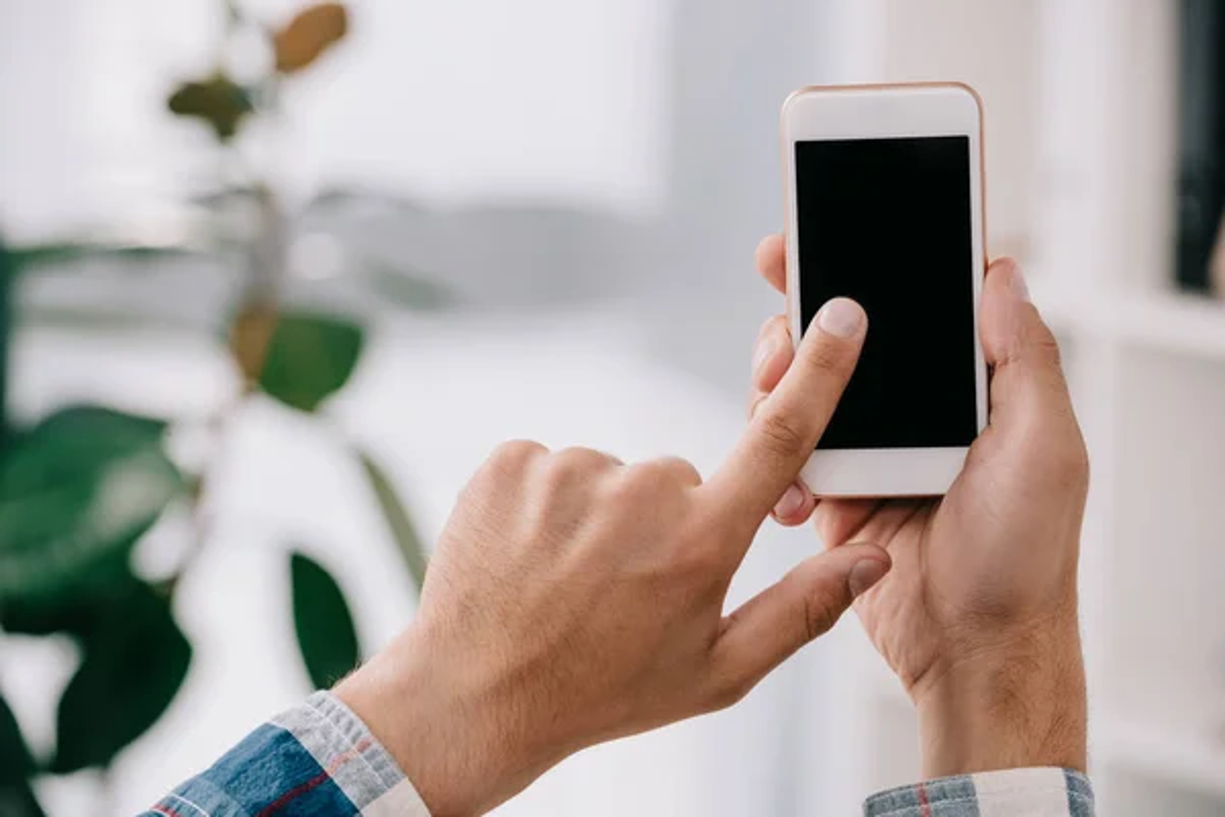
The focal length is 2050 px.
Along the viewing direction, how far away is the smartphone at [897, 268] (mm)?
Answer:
694 millimetres or so.
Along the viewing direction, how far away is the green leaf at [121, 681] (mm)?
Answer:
1038 millimetres or so.
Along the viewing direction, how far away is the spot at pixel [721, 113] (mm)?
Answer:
1374 millimetres or so.
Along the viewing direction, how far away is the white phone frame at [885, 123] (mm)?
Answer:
694 millimetres or so.
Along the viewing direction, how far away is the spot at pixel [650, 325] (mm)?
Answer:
1416 millimetres or so.
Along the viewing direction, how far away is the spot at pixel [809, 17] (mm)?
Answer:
1367 millimetres or so.
